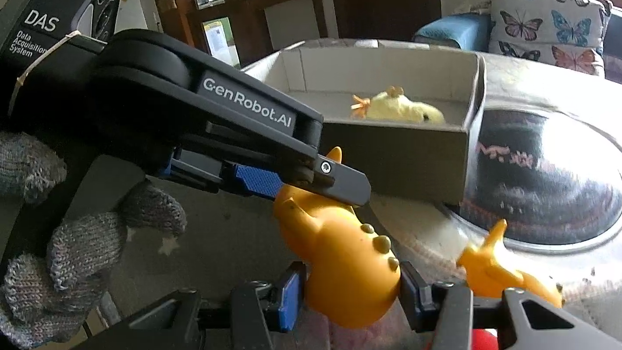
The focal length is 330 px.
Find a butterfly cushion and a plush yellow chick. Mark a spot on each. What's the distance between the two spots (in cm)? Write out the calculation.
Butterfly cushion: pixel (549, 26), depth ≈ 117.3 cm
Plush yellow chick: pixel (390, 105), depth ≈ 27.8 cm
Difference in the image plane ≈ 113.1 cm
Depth difference = 117.3 − 27.8 = 89.5 cm
Total distance = √(difference in the image plane² + depth difference²) = √(113.1² + 89.5²) = 144.2 cm
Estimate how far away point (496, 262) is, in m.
0.16
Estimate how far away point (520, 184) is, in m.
0.27
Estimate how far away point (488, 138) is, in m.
0.33
